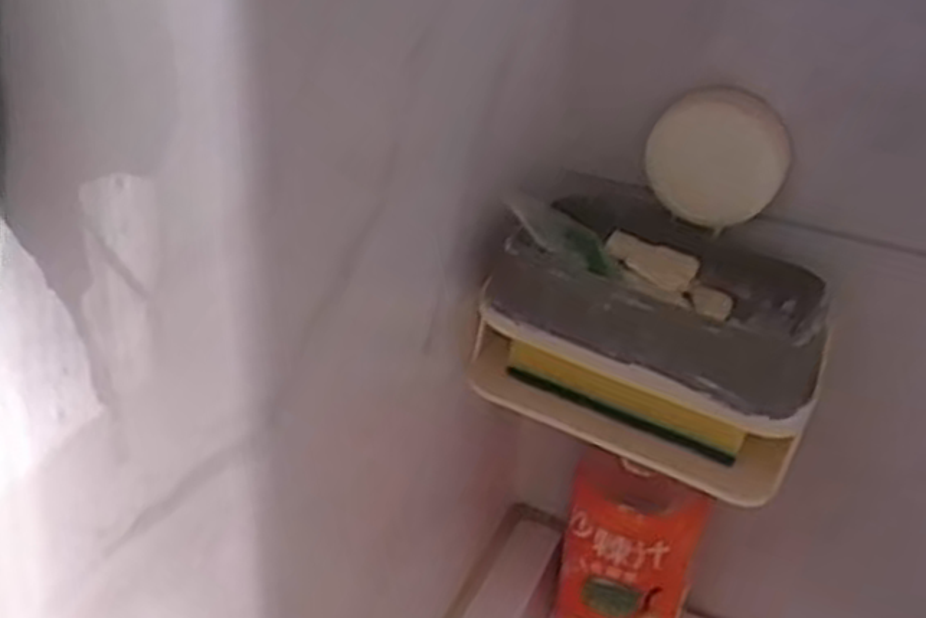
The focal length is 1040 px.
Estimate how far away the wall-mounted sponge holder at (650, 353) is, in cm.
42.2
